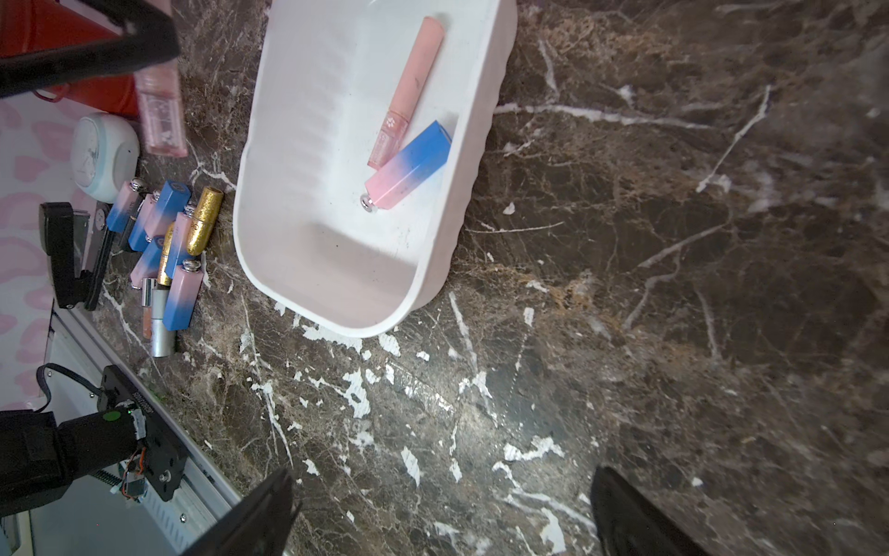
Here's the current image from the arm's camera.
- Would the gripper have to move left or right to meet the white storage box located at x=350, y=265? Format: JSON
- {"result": "left"}
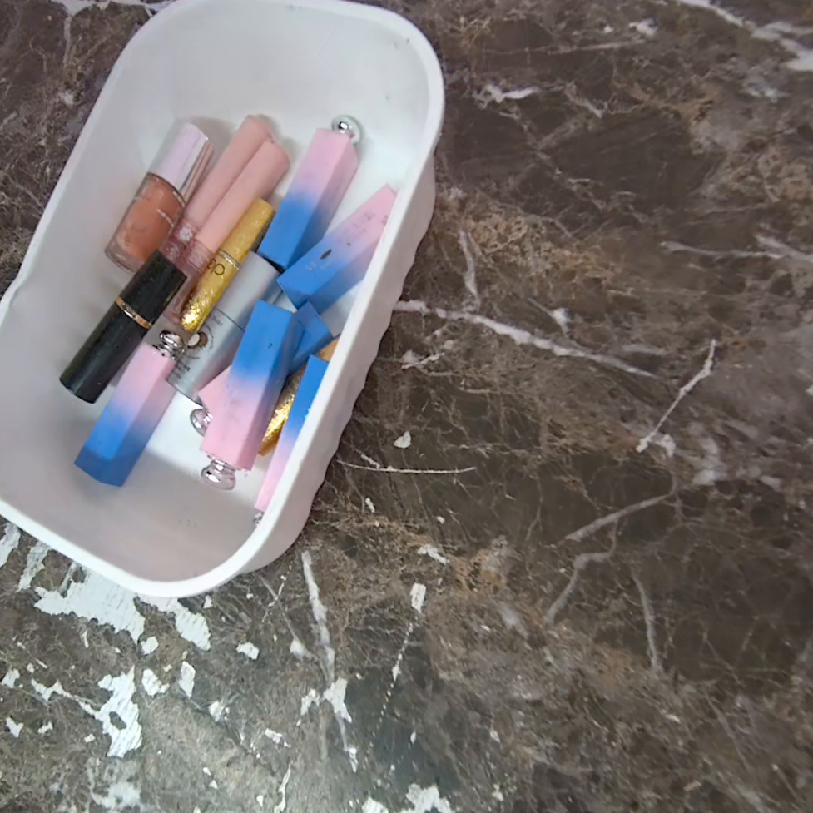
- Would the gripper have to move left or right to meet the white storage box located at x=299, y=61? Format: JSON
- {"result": "left"}
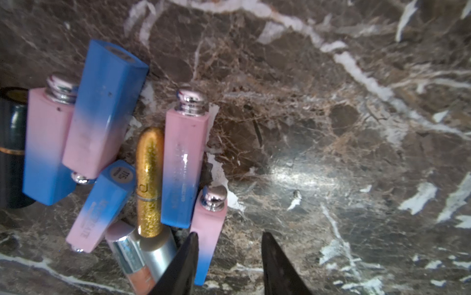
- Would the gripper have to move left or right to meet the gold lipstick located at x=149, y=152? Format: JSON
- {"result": "left"}
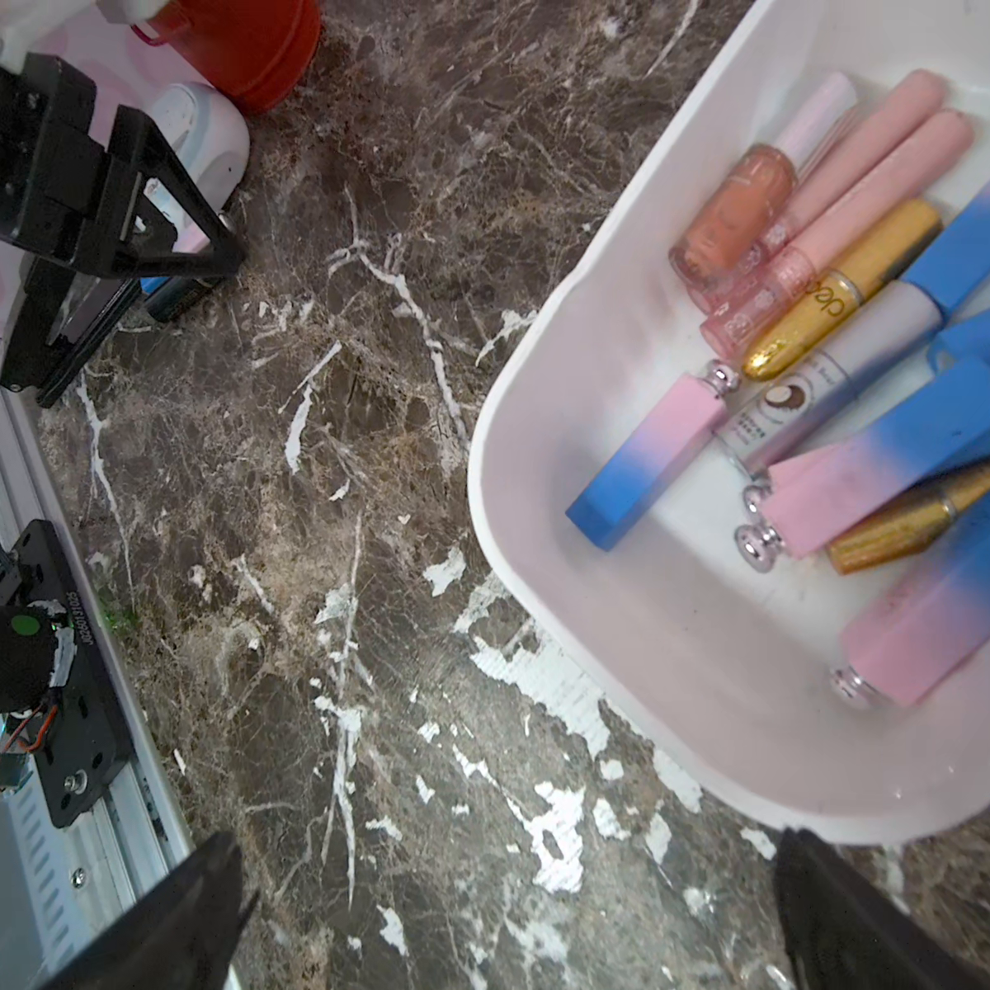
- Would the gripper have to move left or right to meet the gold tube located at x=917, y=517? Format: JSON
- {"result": "right"}
